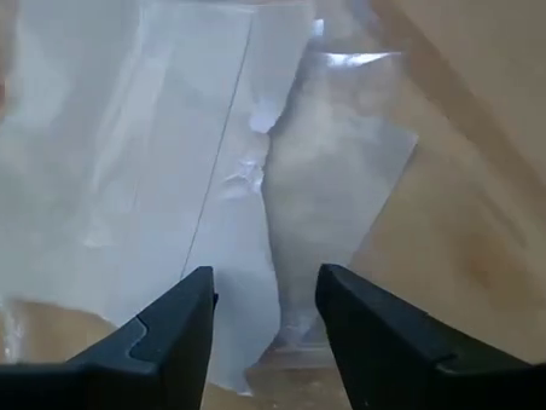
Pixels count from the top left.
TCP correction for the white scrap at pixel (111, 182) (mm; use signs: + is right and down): [-55, -19]
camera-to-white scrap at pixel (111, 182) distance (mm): 139
